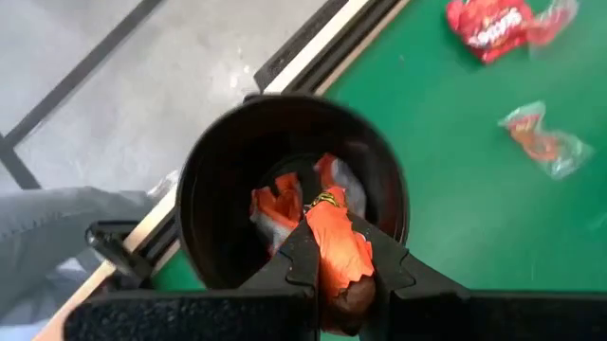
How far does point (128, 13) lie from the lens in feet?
4.363

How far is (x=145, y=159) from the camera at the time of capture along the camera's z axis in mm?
1225

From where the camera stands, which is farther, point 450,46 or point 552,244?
point 450,46

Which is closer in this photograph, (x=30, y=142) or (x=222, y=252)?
(x=222, y=252)

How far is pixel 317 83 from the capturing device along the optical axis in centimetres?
31.6

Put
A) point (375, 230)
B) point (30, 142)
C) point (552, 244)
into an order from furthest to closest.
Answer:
point (30, 142)
point (552, 244)
point (375, 230)

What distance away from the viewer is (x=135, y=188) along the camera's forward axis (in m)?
1.213

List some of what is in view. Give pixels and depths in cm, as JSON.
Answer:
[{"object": "orange-red wrapped candy", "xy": [337, 260], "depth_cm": 7.2}, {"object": "black cup", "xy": [218, 189], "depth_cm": 23.8}]

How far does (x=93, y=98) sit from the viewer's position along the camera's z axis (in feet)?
4.243

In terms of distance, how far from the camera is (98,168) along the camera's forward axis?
124.5 centimetres

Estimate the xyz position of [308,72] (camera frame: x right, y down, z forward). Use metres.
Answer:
(0.003, -0.102, 0.310)

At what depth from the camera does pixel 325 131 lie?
0.241m

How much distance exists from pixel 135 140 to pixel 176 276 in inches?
43.89

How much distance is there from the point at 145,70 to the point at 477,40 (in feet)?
4.363

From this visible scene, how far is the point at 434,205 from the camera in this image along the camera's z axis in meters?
0.291

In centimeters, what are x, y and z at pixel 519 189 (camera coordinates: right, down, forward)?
(19.9, 1.5, 28.4)

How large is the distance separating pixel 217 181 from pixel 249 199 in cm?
6.2

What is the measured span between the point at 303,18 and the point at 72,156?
1110 mm
